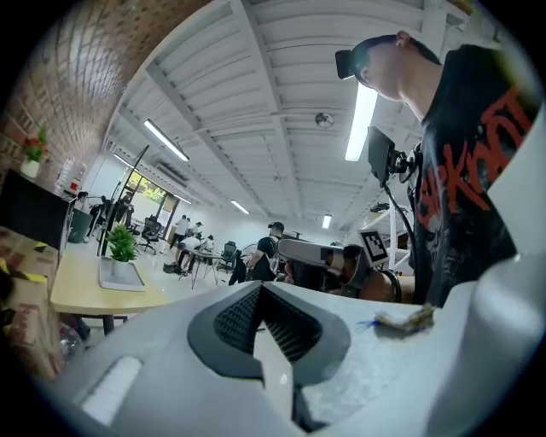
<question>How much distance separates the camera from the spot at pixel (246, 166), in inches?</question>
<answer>about 115.8 in</answer>
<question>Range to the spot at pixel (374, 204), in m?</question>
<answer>about 2.833 m</answer>
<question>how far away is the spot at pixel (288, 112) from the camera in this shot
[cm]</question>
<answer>about 137.4 cm</answer>
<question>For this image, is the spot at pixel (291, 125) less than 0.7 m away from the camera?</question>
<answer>no</answer>
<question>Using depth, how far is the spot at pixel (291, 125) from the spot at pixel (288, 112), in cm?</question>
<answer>about 31.7 cm</answer>
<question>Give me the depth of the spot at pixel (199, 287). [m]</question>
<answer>about 2.426 m</answer>
